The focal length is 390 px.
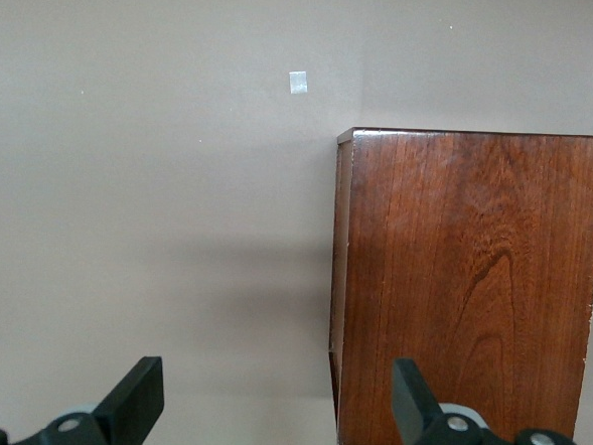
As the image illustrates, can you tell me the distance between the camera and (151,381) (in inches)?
5.61

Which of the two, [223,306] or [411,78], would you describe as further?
[223,306]

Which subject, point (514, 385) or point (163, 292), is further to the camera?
point (163, 292)

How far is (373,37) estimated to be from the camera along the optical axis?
0.54 metres

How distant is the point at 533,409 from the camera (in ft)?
1.36

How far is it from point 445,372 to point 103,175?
1.734ft

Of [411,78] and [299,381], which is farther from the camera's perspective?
[299,381]

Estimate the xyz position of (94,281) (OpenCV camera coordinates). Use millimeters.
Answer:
(-315, 92, 611)

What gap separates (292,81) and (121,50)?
0.24 metres

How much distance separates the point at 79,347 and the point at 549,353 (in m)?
0.66

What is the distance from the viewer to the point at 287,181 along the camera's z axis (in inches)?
22.78

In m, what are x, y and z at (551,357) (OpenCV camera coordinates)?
(0.267, 0.142, 0.402)

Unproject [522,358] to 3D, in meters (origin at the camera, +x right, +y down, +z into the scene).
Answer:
(0.236, 0.143, 0.403)

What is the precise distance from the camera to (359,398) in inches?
16.28

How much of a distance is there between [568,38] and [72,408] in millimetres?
948

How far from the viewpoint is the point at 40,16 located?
1.783ft

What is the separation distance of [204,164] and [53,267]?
0.948ft

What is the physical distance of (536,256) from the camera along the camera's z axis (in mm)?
383

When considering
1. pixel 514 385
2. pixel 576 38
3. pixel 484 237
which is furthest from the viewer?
pixel 576 38

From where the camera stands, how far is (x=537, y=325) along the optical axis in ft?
1.30

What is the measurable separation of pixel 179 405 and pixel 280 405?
166mm

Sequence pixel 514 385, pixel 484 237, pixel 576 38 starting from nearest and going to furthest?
1. pixel 484 237
2. pixel 514 385
3. pixel 576 38

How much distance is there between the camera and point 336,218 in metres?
0.56
